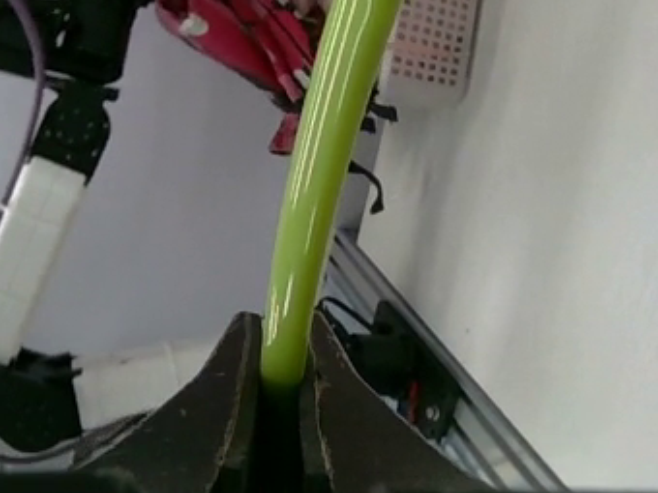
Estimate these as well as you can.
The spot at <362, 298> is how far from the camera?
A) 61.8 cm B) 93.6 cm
B
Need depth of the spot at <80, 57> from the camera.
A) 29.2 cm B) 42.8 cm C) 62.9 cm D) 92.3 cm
C
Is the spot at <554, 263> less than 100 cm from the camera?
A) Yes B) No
A
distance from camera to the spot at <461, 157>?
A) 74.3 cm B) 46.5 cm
A
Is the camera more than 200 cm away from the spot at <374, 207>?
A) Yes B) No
B
